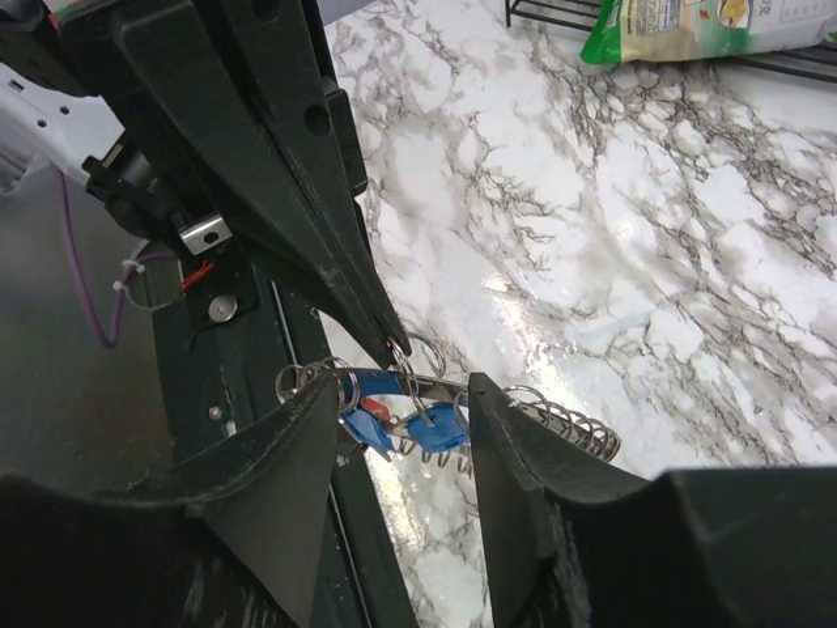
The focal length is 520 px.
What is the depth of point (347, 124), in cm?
19.6
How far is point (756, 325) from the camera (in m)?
0.375
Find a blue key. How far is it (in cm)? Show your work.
Location: (437, 438)
Endpoints: (416, 440), (456, 420)
Size in the image = √((456 − 416)² + (440 − 420)²) = 45 px
True size ≈ 1.7 cm
Depth = focal length × true size / size in the image = 520 × 1.7 / 45 = 19.6 cm
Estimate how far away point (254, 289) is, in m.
0.492
